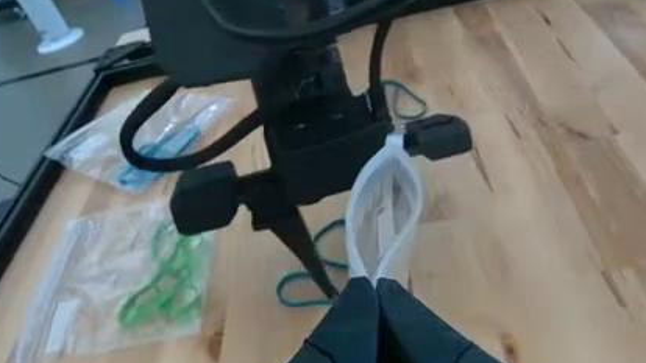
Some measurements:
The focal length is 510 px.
(1) What's the distance between the surface at [426, 16] and the surface at [628, 285], in millimetres? No need to be exact.
Solution: Roughly 418 millimeters
(2) Find the depth of the surface at [192, 334]. I need it in millimetres. No need to be exact.
Solution: Roughly 347 millimeters
(3) What's the camera depth reading for the surface at [186, 195], in millimetres? No need to be exact.
Solution: Roughly 292 millimeters
(4) Check whether the distance from the camera to the surface at [426, 16] is below 1300 millimeters. Reply YES or NO.
Solution: YES
(5) Quick one: depth of the surface at [520, 310], in millimetres? No need to be exact.
Solution: Roughly 299 millimeters
(6) What's the camera depth reading for the surface at [638, 226], in millimetres? No need to be exact.
Solution: Roughly 323 millimeters
(7) Figure out whether the surface at [259, 139] or the surface at [628, 285] is nearer the camera.
Solution: The surface at [628, 285]
